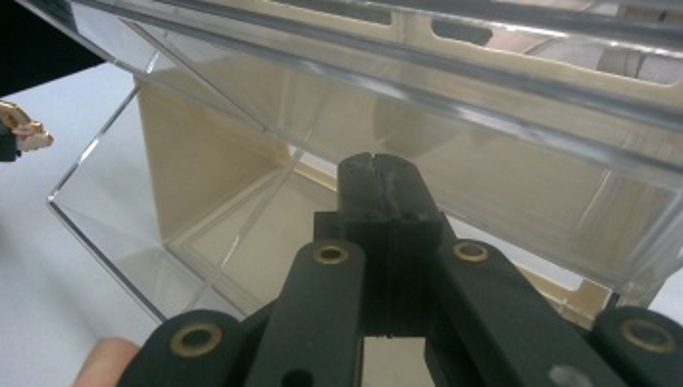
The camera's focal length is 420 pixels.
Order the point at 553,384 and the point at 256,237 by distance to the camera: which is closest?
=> point at 553,384
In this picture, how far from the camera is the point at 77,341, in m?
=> 0.253
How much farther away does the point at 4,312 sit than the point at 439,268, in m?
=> 0.196
